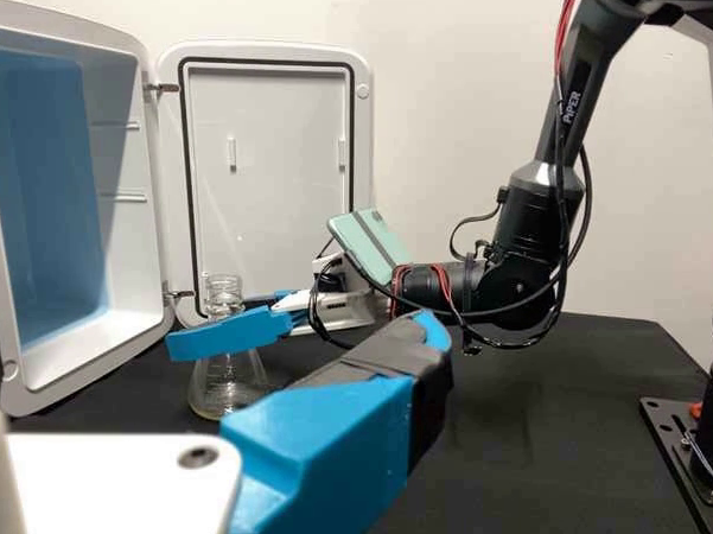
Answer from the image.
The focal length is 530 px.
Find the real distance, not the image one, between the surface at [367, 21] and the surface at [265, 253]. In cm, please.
38.0 cm
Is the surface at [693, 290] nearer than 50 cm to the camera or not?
nope
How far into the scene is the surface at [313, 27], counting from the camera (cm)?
80.1 cm
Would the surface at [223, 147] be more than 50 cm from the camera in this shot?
yep
